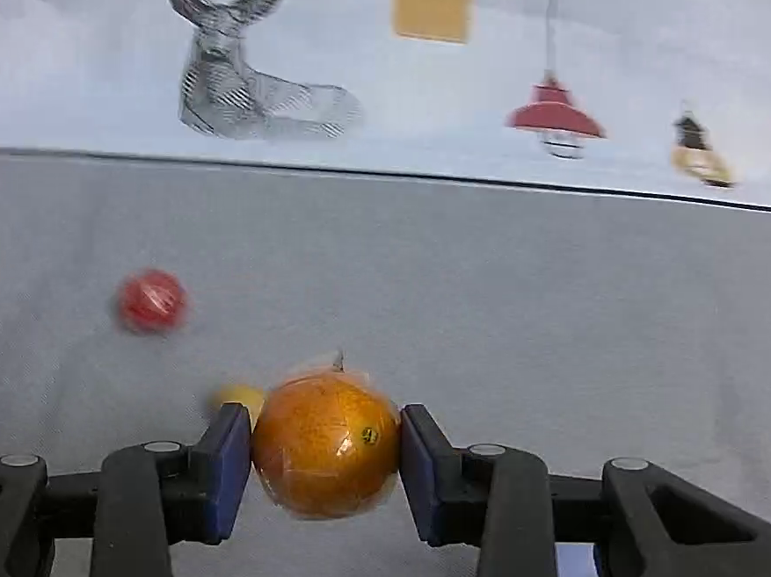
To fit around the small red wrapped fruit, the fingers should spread 35 mm.
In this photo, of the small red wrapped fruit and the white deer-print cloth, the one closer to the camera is the small red wrapped fruit.
